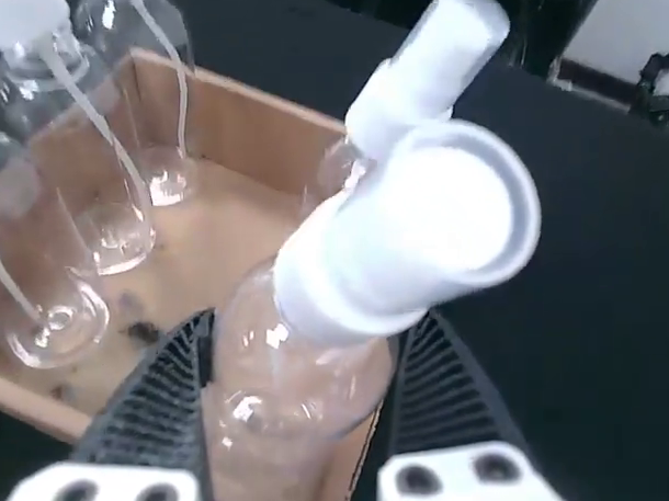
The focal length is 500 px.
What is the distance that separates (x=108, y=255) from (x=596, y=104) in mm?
312

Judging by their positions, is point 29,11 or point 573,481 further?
point 573,481

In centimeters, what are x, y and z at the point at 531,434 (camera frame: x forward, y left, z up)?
(20.8, -8.1, -7.5)

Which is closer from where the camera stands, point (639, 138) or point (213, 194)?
point (213, 194)

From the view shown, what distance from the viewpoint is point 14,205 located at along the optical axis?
13.4 cm

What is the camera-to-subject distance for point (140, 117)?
0.772 feet

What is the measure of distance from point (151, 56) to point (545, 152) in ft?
0.74

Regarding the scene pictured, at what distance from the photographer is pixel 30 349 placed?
0.631 feet

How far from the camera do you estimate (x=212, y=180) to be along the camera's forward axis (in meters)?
0.25

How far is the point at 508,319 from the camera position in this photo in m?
0.23

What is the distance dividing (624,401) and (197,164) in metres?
0.23

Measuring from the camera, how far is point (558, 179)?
29.0 centimetres

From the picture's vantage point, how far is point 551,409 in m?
0.21

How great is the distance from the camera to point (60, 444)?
18.1 cm

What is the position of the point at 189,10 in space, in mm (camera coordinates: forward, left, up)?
(326, 96, 158)

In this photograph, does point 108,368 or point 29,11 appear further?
point 108,368

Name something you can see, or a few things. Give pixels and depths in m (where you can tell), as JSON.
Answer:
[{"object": "tilted clear bottle", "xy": [302, 391]}, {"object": "box", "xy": [257, 116], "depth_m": 0.223}]

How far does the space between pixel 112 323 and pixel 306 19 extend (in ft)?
0.79
